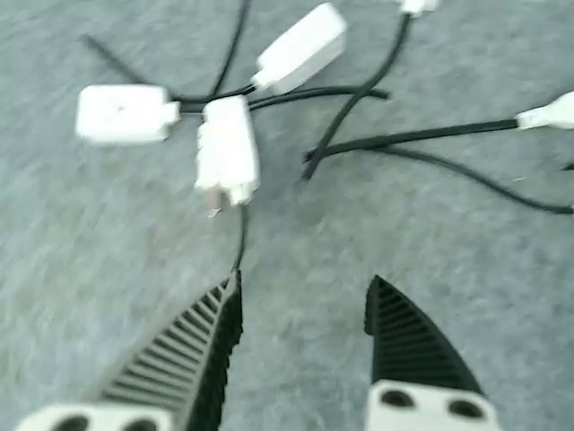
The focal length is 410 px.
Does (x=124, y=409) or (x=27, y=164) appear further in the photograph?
(x=27, y=164)

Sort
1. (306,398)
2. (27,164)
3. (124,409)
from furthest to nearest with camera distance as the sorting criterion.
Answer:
(27,164) > (306,398) > (124,409)

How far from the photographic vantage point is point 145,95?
0.217m

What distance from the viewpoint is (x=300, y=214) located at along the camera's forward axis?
0.703ft

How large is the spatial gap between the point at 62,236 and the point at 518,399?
25.0 centimetres

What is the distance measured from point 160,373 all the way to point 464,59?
0.681 feet

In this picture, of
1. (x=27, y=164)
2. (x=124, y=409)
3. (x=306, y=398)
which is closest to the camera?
(x=124, y=409)

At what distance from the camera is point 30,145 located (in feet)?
0.750

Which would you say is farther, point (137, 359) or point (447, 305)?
point (447, 305)

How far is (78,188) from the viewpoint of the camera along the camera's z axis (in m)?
0.229

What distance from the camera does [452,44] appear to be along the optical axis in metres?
0.212

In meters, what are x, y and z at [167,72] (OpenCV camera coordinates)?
(-0.060, -0.075, 0.223)

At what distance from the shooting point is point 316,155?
0.707 ft

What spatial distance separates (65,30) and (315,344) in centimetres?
21.9

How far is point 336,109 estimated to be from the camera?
22.1 cm

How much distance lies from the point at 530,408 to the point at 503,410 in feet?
0.046

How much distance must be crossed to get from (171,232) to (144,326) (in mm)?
51

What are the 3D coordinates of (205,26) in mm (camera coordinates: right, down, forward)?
(-39, -100, 223)

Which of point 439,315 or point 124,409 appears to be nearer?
point 124,409

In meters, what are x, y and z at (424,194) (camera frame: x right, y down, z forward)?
(0.075, -0.009, 0.210)

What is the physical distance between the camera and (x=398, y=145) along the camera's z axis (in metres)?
0.215

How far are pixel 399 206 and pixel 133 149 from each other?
0.480 feet

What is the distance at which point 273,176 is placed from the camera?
219 millimetres
